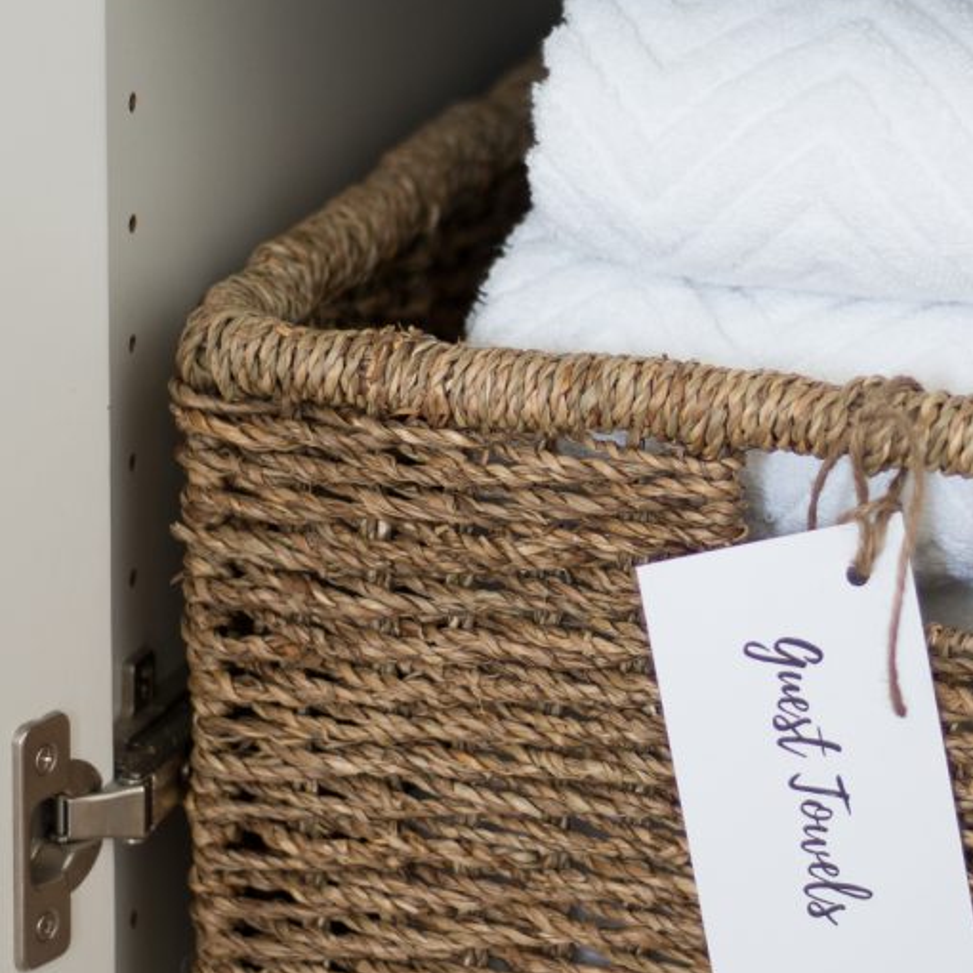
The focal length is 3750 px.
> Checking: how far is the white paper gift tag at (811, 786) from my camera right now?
68.7 centimeters
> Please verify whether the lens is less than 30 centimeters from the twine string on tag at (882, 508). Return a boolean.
False
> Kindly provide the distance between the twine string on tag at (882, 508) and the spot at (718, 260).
6.8 centimeters
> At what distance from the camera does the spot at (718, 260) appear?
70.8 centimeters
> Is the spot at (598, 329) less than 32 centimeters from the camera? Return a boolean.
False
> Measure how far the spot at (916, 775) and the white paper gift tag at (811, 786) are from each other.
2.0 centimeters
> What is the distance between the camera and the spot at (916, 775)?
68.1 centimeters
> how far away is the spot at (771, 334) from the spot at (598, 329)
3.4 centimeters
